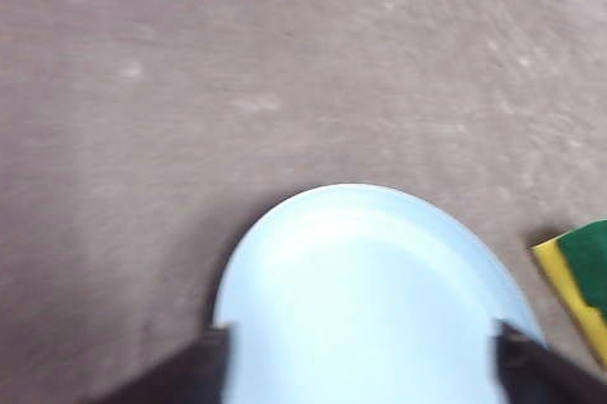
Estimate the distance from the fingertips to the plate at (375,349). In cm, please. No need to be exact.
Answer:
~20 centimeters.
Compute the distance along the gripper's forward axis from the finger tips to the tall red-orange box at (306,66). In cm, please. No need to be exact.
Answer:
No tall red-orange box in view.
